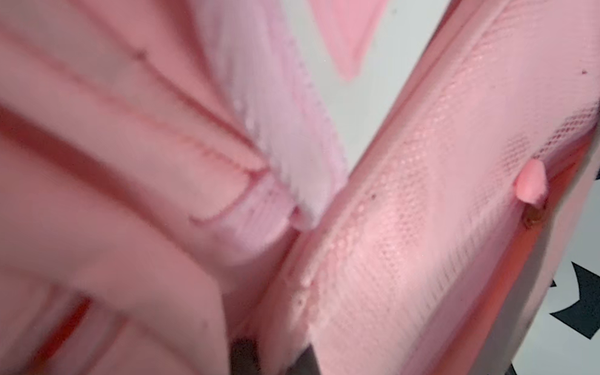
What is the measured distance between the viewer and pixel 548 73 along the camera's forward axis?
131 millimetres

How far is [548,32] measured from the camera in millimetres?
118

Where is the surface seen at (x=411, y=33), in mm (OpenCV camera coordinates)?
(21, -28, 76)

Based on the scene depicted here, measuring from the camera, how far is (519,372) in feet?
2.664

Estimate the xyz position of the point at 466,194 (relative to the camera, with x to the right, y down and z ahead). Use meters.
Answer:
(0.050, 0.001, 0.129)

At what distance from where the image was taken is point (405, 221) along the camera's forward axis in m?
0.107

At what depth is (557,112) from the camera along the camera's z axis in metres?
0.149

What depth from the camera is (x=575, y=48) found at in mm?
133

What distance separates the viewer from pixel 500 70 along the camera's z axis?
11.0 cm

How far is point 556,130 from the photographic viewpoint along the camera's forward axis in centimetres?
15.5

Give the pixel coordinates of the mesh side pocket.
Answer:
(457,176)
